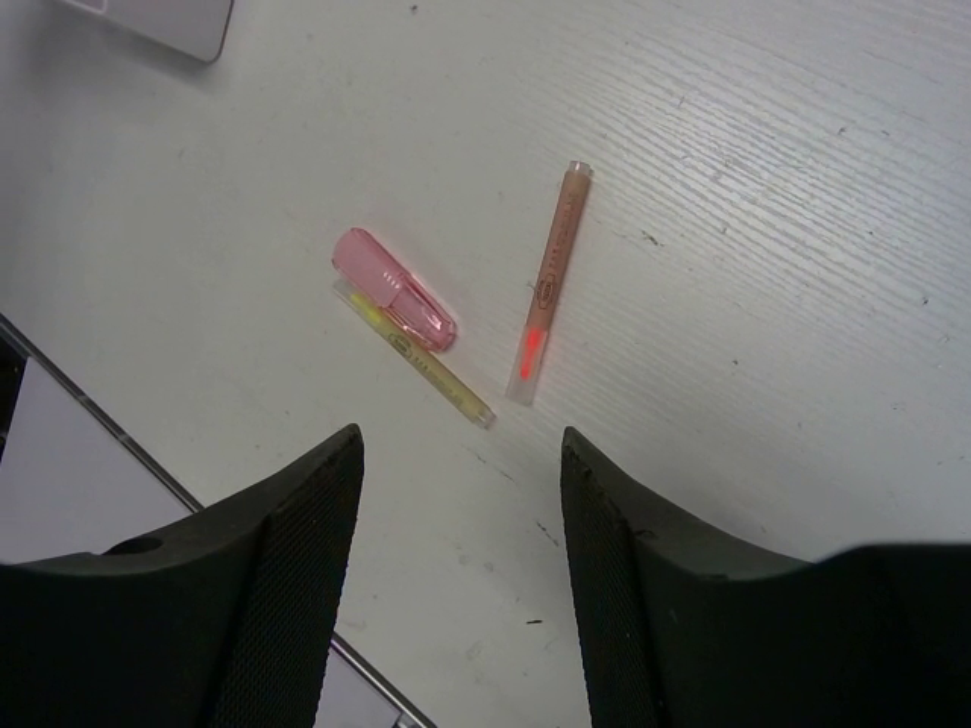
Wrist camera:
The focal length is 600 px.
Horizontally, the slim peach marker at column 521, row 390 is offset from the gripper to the right.
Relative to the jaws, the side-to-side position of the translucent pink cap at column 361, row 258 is 6.3 centimeters to the left.
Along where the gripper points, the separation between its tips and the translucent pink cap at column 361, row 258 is 17.3 centimeters.
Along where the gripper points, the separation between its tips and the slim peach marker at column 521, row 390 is 10.3 centimeters.
